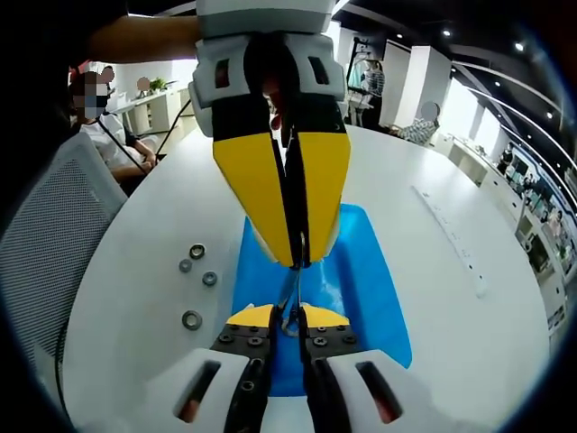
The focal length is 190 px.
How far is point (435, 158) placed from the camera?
2.140ft

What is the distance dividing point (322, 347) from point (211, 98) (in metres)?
0.112

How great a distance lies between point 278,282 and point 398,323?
0.384 ft

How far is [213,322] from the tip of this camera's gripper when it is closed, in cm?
7.9

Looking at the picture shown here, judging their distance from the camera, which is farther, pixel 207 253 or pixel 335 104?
pixel 207 253

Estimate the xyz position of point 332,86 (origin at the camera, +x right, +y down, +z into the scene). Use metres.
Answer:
(0.020, -0.062, 0.071)

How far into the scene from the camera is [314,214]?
64mm

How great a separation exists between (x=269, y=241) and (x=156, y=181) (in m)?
0.330

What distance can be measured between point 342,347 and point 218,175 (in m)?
0.311

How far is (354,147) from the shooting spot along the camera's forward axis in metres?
0.493

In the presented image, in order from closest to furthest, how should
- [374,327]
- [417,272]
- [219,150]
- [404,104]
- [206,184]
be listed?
[219,150] < [374,327] < [417,272] < [206,184] < [404,104]

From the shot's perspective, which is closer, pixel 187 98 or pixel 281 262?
pixel 281 262

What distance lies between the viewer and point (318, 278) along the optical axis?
0.614ft

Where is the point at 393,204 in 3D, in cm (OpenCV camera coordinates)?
(18.8, -2.9, 30.9)

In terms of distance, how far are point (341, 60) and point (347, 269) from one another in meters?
4.256

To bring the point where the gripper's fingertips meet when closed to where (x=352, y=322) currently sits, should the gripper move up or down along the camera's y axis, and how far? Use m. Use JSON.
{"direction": "down", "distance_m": 0.033}

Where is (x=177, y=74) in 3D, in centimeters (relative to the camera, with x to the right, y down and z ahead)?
(-243.3, -315.6, 264.9)

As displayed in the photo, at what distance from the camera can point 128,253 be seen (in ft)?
0.559

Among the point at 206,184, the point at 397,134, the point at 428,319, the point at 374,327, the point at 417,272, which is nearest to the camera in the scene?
the point at 374,327

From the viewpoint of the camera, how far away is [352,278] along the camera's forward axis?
0.186m

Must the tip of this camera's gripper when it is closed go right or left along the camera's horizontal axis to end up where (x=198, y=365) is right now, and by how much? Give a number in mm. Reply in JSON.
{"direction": "left", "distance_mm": 35}

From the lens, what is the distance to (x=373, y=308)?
0.469ft

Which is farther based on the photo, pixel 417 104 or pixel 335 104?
pixel 417 104

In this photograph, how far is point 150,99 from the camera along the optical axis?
6.237 ft

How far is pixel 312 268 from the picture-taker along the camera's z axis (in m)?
0.195

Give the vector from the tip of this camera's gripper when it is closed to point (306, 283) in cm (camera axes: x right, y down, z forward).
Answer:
(1.3, 0.1, 5.5)

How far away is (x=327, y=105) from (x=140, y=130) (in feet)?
13.120
